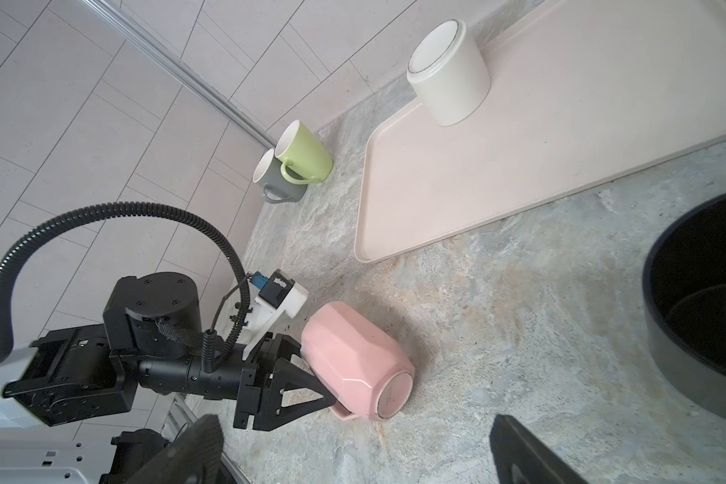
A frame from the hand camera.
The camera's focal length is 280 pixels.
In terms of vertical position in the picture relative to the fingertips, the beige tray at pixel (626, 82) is further up.
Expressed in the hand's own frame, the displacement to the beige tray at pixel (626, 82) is 0.243 meters right, 0.113 meters up and 0.237 meters forward.
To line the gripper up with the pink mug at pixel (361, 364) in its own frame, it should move 0.003 meters right and 0.109 meters down.
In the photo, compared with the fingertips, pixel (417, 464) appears lower.
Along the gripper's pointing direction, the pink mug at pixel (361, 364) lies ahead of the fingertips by 0.137 meters.
